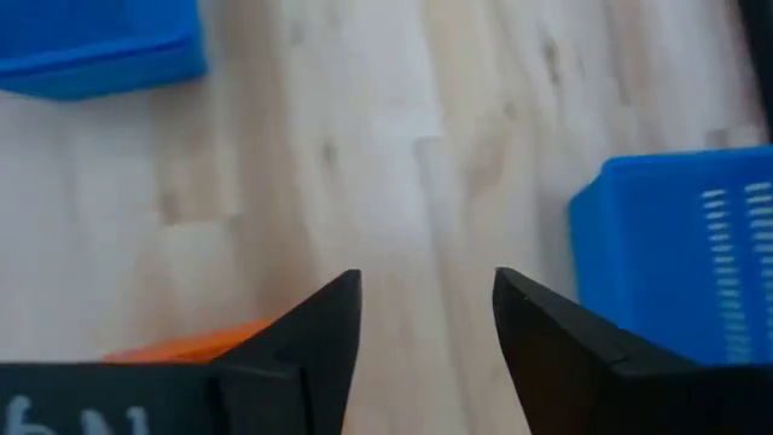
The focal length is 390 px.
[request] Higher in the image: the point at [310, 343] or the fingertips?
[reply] The fingertips
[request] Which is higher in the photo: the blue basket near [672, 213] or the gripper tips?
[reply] The blue basket near [672, 213]
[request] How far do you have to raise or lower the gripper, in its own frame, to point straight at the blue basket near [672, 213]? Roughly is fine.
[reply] Down: 3 centimeters
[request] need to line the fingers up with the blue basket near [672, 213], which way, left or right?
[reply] Right
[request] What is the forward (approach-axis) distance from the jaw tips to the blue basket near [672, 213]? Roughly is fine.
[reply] 15 centimeters
